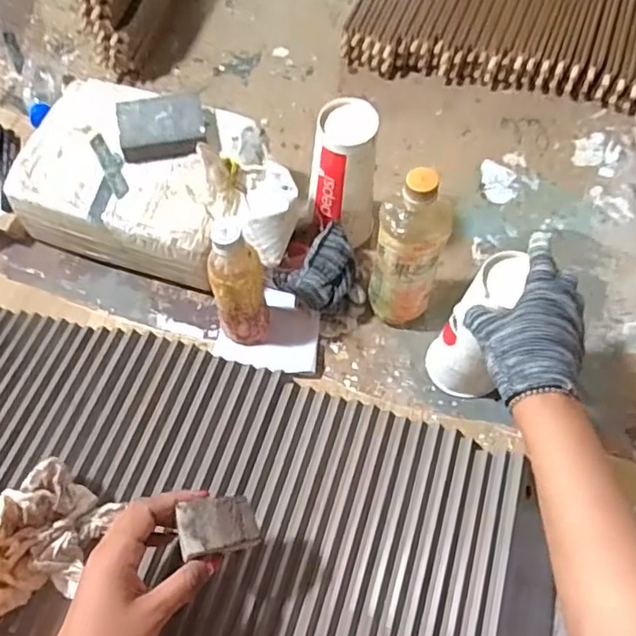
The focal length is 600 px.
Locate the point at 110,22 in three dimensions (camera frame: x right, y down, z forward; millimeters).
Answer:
(-285, -395, 851)

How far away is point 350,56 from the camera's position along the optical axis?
0.922m

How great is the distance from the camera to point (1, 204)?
76.3cm

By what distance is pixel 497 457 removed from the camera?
0.550 metres

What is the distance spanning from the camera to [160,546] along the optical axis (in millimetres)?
486

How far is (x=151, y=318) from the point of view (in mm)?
734

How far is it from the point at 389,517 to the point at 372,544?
0.094 ft

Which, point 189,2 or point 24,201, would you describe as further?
point 189,2

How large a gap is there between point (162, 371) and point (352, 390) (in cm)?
22.4

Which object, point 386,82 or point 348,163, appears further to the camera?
point 386,82

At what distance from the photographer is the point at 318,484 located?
527 mm

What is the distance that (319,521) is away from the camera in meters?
0.506

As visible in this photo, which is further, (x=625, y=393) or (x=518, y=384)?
(x=625, y=393)

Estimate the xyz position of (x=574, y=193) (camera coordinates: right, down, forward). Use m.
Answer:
(0.333, -0.157, 0.843)

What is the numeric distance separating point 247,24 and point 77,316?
0.549m

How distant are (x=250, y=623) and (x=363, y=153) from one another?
1.568 feet

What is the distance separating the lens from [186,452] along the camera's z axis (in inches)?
21.28

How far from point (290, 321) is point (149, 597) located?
407 mm

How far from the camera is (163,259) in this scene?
0.696 metres

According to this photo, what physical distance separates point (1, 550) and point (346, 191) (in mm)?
500

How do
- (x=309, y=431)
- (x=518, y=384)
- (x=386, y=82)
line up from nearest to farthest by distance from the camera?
1. (x=518, y=384)
2. (x=309, y=431)
3. (x=386, y=82)

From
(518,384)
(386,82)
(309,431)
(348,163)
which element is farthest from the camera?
(386,82)

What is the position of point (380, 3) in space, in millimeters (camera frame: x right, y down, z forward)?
(83, -433, 915)
